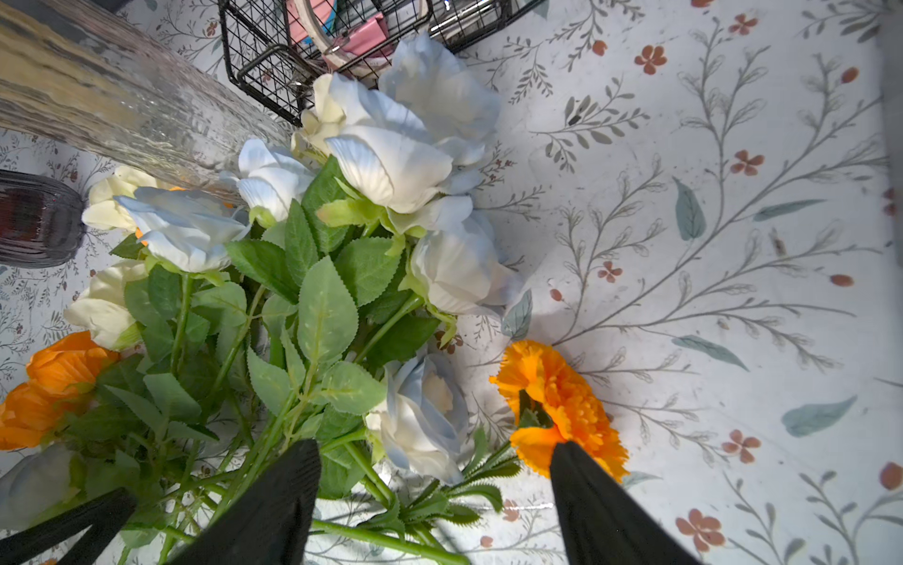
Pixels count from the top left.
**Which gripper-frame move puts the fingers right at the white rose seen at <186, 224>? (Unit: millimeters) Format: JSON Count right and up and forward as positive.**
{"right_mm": -156, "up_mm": 27, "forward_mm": 123}

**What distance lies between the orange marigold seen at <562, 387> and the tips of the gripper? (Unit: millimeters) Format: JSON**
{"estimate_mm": 90}

